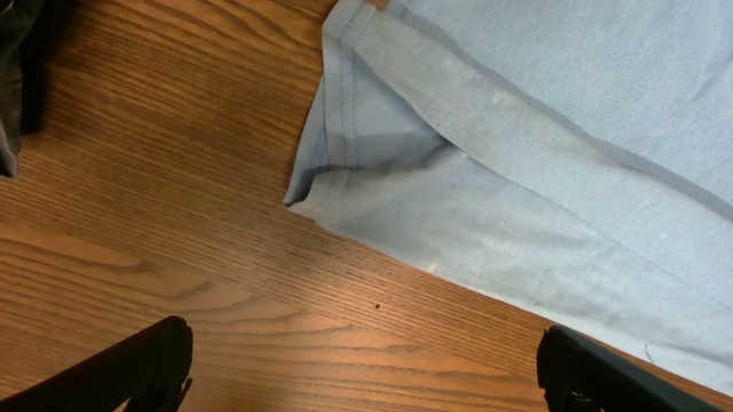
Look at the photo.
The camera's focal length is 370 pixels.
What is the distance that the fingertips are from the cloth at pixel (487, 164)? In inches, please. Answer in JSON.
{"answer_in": 5.2}
